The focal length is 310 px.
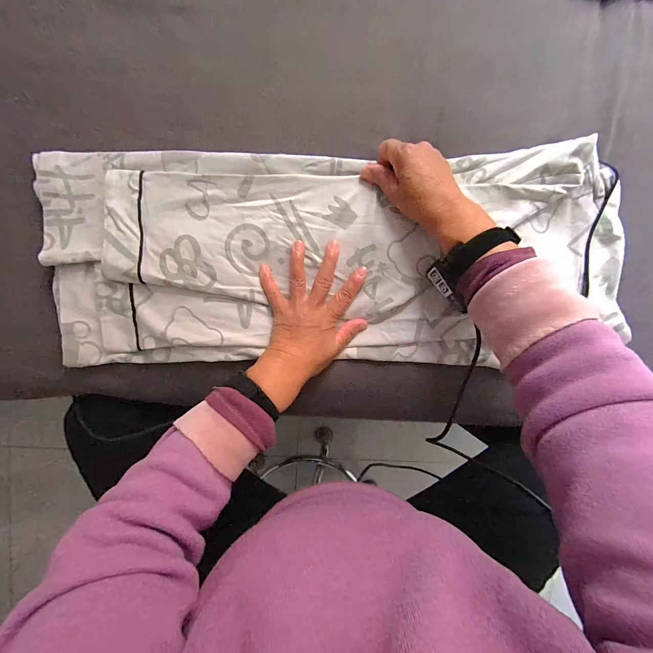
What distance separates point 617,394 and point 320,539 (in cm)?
24.4

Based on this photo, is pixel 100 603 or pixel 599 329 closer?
pixel 100 603

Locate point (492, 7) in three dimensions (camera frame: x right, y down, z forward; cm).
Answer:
(19.6, -37.8, 37.2)

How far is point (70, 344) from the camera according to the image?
374mm

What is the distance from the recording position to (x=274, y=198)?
38.1cm

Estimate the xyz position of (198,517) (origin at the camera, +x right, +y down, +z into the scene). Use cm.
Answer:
(-10.9, 16.4, 26.9)

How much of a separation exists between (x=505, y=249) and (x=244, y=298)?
0.943 ft

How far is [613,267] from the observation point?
37.7 centimetres

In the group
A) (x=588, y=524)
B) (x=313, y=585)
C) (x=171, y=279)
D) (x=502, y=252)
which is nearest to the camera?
(x=588, y=524)

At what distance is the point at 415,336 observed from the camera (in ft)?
1.286

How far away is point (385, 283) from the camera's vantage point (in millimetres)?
391

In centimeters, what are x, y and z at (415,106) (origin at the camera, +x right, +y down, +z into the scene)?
(10.9, -27.1, 38.7)

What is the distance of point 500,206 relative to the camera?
0.382m

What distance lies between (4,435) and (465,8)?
5.360ft

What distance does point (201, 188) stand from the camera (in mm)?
374

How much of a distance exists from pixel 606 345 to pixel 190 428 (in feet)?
1.148

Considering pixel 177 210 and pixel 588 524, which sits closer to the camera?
pixel 588 524

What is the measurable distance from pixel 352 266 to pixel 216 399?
0.722 feet

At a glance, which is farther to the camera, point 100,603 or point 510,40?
point 510,40

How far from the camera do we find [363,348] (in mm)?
407

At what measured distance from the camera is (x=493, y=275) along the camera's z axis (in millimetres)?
286

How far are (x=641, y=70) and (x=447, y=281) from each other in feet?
1.126

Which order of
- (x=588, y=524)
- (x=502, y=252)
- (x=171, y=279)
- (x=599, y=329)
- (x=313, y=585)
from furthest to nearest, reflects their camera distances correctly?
(x=171, y=279), (x=502, y=252), (x=599, y=329), (x=313, y=585), (x=588, y=524)
